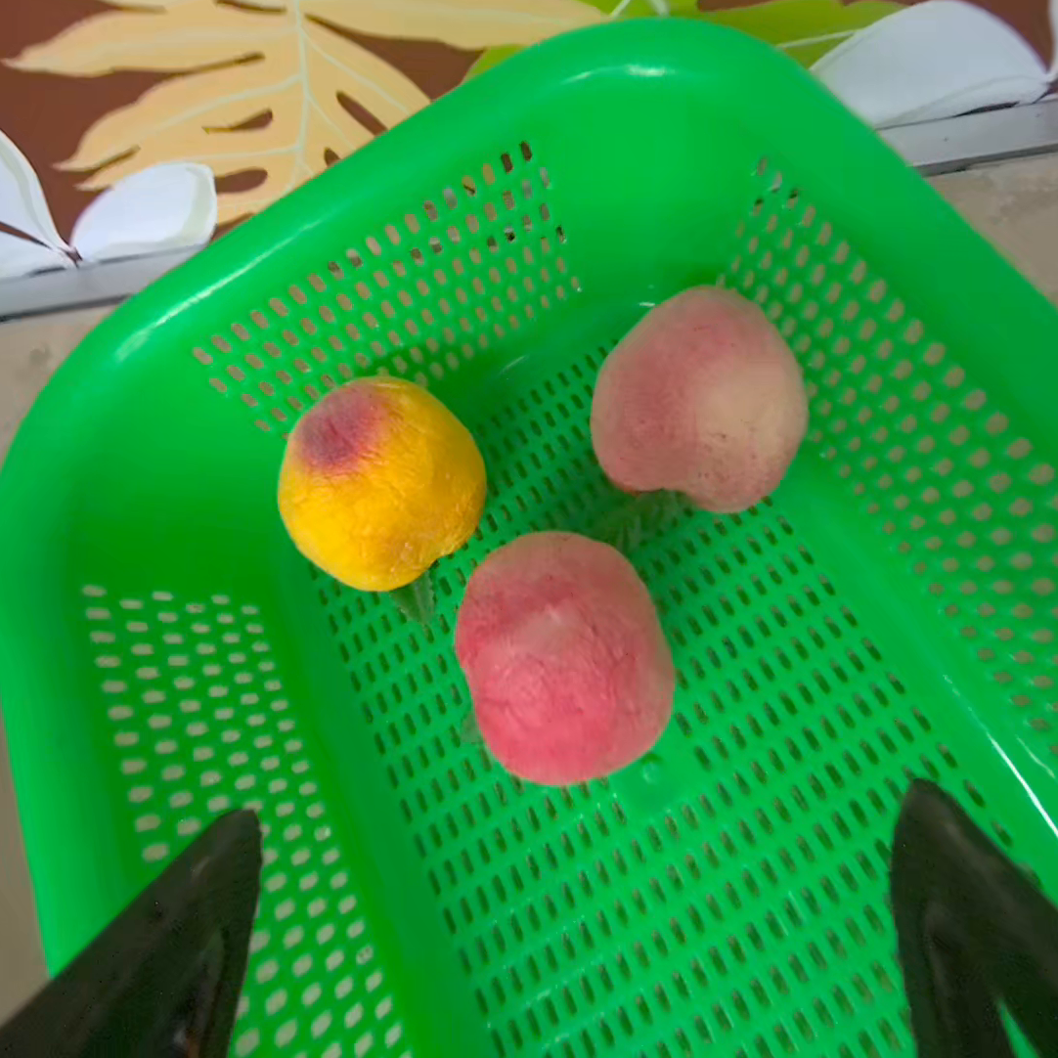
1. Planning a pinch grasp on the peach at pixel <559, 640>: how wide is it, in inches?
about 2.2 inches
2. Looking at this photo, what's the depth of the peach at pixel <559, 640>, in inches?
about 7.0 inches
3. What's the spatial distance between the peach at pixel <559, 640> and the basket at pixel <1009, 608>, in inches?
about 5.1 inches
